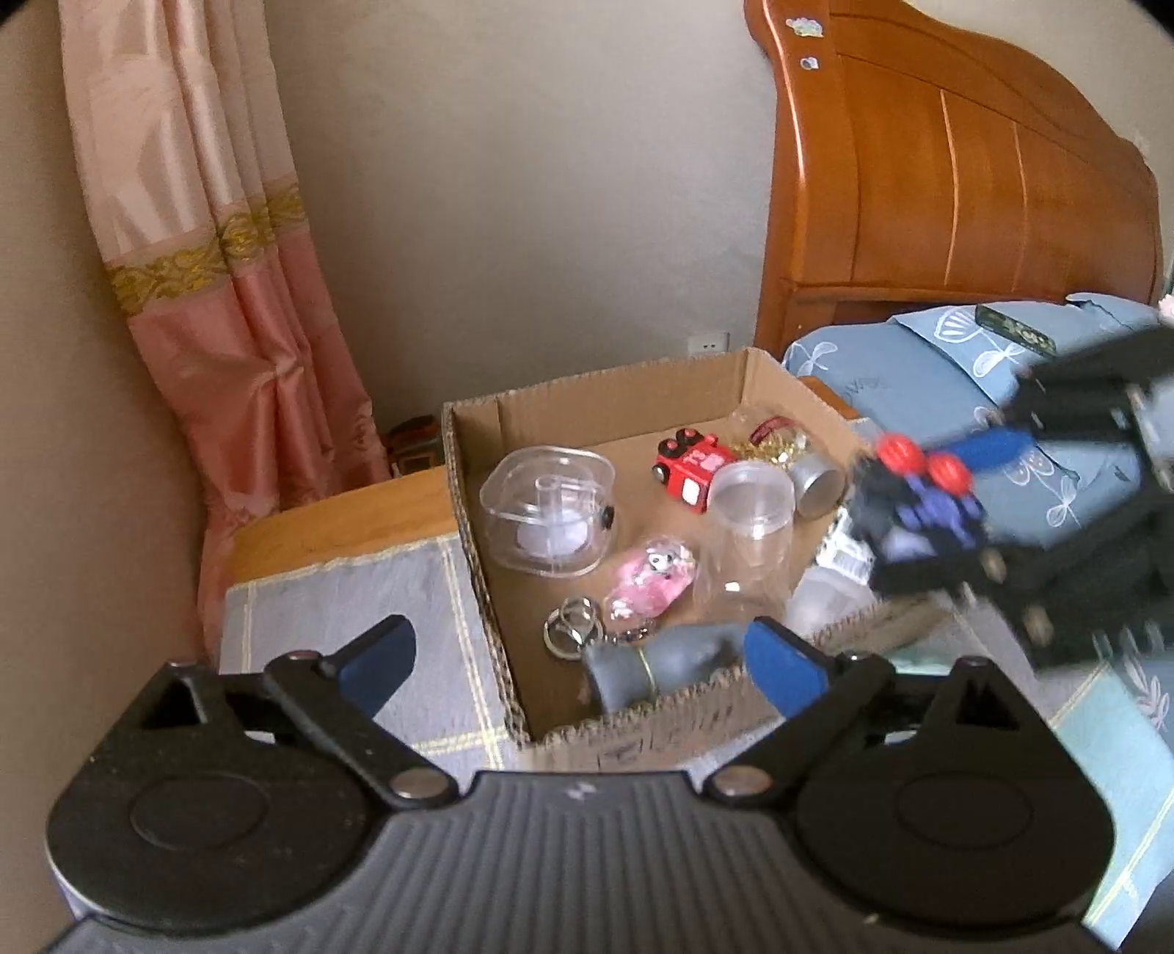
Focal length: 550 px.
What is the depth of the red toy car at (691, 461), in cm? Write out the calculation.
True size ~ 5.0 cm
Edge pixels: (671, 496), (708, 434)
Size in pixels = sqrt((708 - 671)**2 + (496 - 434)**2) = 72 px
Distance = focal length * true size / size in pixels = 550 * 5.0 / 72 = 38.2 cm
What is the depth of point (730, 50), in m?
0.642
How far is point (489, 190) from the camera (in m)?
0.735
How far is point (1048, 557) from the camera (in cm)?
10.5
